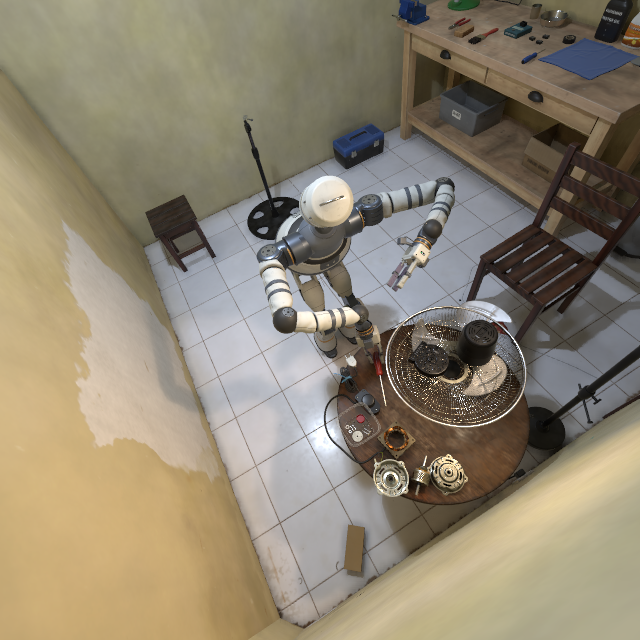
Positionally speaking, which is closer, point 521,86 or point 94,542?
point 94,542

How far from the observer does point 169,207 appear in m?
2.527

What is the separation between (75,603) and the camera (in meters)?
0.642

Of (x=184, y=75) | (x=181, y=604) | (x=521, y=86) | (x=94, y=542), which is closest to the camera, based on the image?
(x=94, y=542)

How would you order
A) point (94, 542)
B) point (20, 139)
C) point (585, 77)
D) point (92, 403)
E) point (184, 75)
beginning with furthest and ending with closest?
point (184, 75), point (585, 77), point (20, 139), point (92, 403), point (94, 542)

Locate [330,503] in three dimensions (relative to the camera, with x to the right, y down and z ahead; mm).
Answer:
(51, 889, 1740)

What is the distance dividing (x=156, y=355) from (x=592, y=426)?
85.81 inches

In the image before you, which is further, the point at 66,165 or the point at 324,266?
the point at 66,165

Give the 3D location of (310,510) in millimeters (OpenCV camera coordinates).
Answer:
(-46, 921, 1737)

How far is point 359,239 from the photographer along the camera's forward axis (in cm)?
264.1

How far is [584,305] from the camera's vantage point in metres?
2.097

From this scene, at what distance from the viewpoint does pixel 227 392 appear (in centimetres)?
213.8

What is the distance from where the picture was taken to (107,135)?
228.0 centimetres

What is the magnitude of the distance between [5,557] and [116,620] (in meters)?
0.276

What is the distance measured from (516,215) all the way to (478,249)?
0.427 metres

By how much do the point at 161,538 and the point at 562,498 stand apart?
3.258ft

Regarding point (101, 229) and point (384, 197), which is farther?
point (101, 229)

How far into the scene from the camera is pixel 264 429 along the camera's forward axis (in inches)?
78.13

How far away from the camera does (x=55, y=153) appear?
198.6 centimetres

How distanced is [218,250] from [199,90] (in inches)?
41.74

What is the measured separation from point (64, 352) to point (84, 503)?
44.8 cm

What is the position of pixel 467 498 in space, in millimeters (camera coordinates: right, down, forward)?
(472, 571, 1149)

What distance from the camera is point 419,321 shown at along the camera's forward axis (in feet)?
4.666
